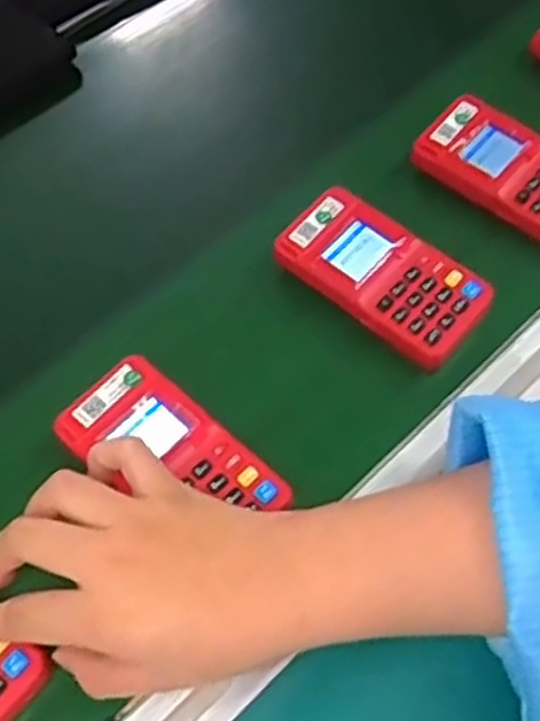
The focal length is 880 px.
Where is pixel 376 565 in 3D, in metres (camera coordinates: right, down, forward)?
(0.044, 0.085, 0.365)

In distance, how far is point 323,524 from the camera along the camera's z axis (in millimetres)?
380

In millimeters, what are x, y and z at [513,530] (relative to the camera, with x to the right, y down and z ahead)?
(100, 70, 361)

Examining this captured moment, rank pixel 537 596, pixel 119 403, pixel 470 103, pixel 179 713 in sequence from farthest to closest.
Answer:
pixel 470 103
pixel 119 403
pixel 179 713
pixel 537 596

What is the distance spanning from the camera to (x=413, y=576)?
0.366 m

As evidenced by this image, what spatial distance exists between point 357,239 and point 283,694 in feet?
0.844

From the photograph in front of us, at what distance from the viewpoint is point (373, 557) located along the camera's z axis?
365 mm

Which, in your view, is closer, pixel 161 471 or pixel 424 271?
pixel 161 471

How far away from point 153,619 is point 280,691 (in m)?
0.072

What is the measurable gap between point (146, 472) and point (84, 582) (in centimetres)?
5.5

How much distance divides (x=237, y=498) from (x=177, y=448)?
0.043 m

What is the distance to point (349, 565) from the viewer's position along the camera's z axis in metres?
0.366

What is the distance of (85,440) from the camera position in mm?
462

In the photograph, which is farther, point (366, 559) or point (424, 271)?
point (424, 271)

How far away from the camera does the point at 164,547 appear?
378mm

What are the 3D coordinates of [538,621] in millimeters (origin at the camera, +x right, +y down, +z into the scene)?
(109, 106, 356)

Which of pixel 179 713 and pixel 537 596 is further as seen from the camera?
pixel 179 713

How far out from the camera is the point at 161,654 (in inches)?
14.66

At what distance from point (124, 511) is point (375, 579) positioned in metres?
0.113

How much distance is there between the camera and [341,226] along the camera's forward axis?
20.61 inches

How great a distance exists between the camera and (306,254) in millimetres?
515

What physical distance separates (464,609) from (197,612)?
0.366 feet

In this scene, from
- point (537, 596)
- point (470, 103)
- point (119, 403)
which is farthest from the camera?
point (470, 103)
